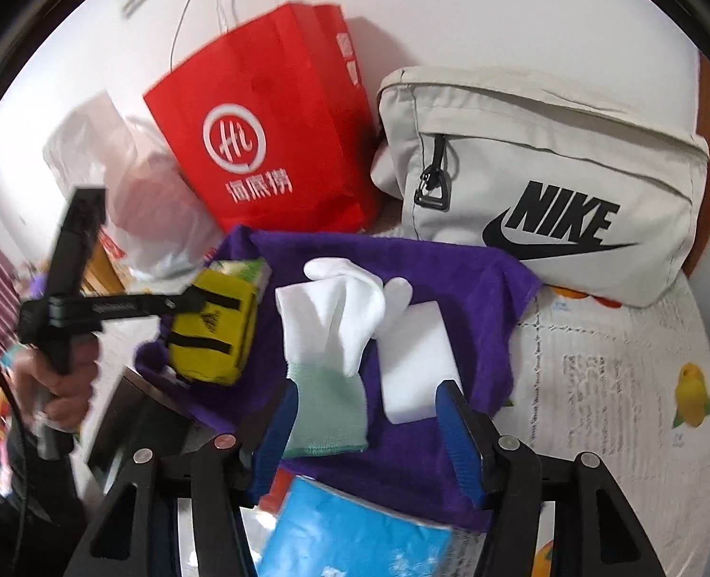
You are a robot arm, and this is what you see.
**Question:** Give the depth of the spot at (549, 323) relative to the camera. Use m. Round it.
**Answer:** 0.21 metres

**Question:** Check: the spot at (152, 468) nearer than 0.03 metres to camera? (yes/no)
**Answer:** no

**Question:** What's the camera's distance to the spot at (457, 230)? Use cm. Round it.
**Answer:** 24 centimetres

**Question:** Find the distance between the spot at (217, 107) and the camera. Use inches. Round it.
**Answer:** 9 inches

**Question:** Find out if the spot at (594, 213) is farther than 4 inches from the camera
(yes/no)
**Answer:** yes

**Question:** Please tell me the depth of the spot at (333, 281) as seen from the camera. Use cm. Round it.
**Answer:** 19 centimetres

